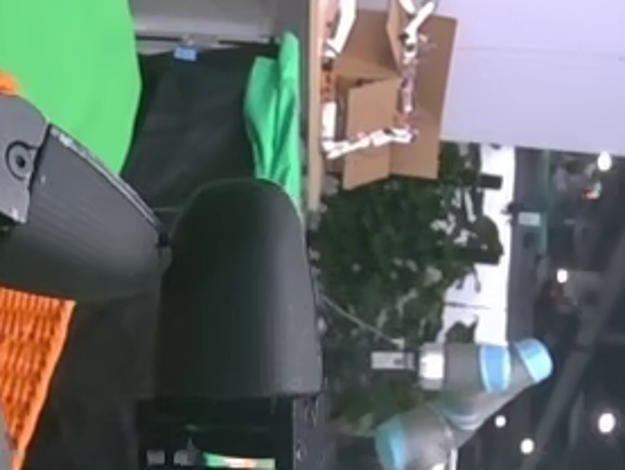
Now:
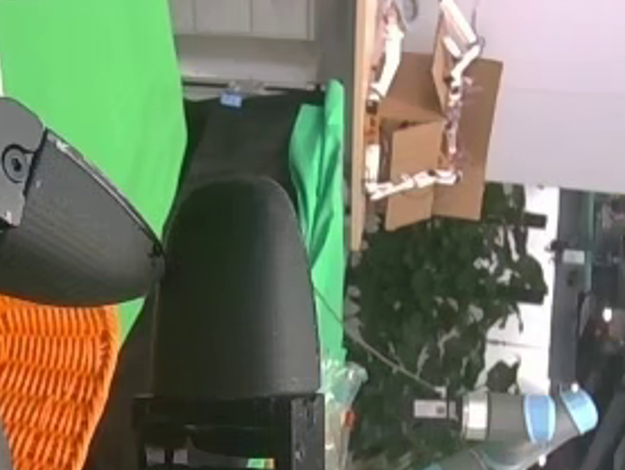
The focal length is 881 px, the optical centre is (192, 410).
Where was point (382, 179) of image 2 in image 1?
[338, 138]
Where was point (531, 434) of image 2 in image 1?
[486, 384]
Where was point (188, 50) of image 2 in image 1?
[141, 6]
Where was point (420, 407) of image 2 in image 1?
[378, 359]
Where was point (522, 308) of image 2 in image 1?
[479, 268]
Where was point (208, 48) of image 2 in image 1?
[161, 3]
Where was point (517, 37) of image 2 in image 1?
out of view
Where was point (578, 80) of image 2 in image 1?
[531, 37]
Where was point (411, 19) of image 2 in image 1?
out of view
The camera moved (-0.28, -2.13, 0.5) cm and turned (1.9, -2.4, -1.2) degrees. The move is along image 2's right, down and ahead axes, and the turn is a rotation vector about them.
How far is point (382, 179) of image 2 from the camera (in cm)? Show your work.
In image 1: (338, 138)
Lens distortion: small
Without the rotation = (338, 138) rotated by (-1.9, 2.4, 1.2) degrees = (380, 171)
Disparity in y = 171 - 179 = -8 px, too small to triangulate
Depth by eye ≈ 221.0 cm
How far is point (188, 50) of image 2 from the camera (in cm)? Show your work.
In image 1: (141, 6)
Lens distortion: small
Without the rotation = (141, 6) rotated by (-1.9, 2.4, 1.2) degrees = (186, 41)
Disparity in y = 41 - 50 = -9 px, too small to triangulate
Depth by eye ≈ 217.5 cm
